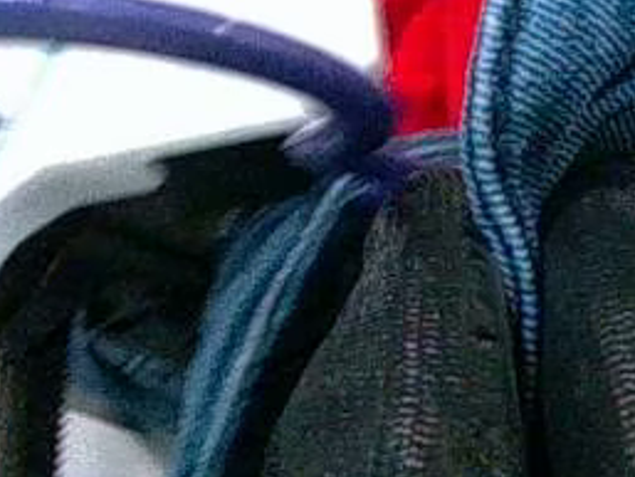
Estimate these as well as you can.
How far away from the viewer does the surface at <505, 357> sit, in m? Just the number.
0.066

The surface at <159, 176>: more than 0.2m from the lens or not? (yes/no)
no

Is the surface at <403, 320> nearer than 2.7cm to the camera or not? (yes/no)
no

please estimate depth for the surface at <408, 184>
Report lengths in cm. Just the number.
8.4

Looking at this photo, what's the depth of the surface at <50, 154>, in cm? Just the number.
14.3

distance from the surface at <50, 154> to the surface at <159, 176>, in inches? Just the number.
0.7

